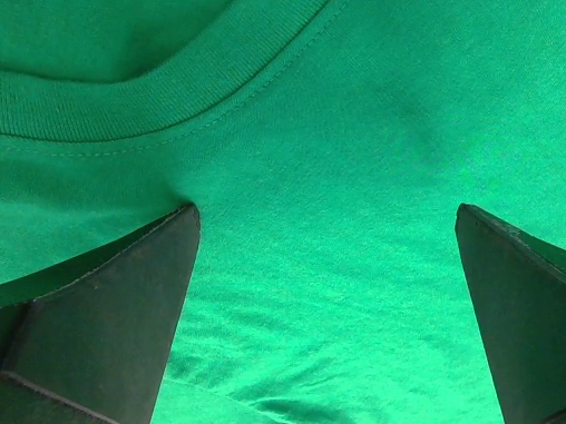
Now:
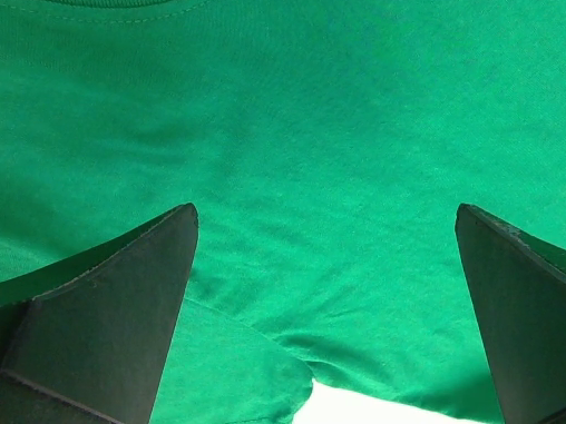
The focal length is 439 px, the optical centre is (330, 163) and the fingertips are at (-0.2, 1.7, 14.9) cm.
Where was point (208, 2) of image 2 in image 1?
[186, 135]
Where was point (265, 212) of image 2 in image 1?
[243, 303]
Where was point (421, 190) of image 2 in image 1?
[406, 282]
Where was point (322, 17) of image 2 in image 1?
[311, 141]
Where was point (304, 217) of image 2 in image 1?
[283, 307]
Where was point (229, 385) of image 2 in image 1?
out of view
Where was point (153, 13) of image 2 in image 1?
[124, 147]
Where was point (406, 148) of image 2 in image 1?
[393, 249]
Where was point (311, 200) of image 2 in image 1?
[291, 293]
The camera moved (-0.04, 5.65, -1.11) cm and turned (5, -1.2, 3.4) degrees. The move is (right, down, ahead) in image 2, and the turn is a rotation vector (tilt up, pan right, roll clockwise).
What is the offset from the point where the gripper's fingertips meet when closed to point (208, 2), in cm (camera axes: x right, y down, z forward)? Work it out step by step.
Same point in image 1: (186, 135)
Lens distortion: small
Corrected for the turn = (186, 135) rotated by (-5, 1.2, -3.4) degrees = (196, 182)
Parallax in y = 182 - 2 = 180 px
Pixels from centre = 182 - 163 = 19 px
Depth = (focal length * move down - pixels from centre * move ahead) / parallax = (439 * 5.65 - 19 * (-1.11)) / 180 = (2480.35 - (-21.09)) / 180 = 2501.44 / 180 = 13.9 cm
Right of the camera = (x - centre x) * depth / focal length = (208 - 330) * 13.9 / 439 = -3.9 cm
Down from the camera = (y - centre y) * depth / focal length = (2 - 163) * 13.9 / 439 = -5.1 cm
From the fingertips = (right, down, depth) - fingertips = (-3.9, -5.1, 13.9) - (-0.2, 1.7, 14.9) = (-3.7, -6.8, -1.0) cm
Between the fingers? no
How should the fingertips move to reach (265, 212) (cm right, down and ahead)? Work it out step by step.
Same point in image 1: (243, 303)
Lens distortion: small
Corrected for the turn = (243, 303) rotated by (-5, 1.2, -3.4) degrees = (260, 351)
Parallax in y = 351 - 212 = 139 px
Pixels from centre = 351 - 163 = 188 px
Depth = (focal length * move down - pixels from centre * move ahead) / parallax = (439 * 5.65 - 188 * (-1.11)) / 139 = (2480.35 - (-208.68)) / 139 = 2689.03 / 139 = 19.3 cm
Right of the camera = (x - centre x) * depth / focal length = (265 - 330) * 19.3 / 439 = -2.9 cm
Down from the camera = (y - centre y) * depth / focal length = (212 - 163) * 19.3 / 439 = 2.2 cm
From the fingertips = (right, down, depth) - fingertips = (-2.9, 2.2, 19.3) - (-0.2, 1.7, 14.9) = (-2.7, 0.5, 4.4) cm
Between the fingers? no
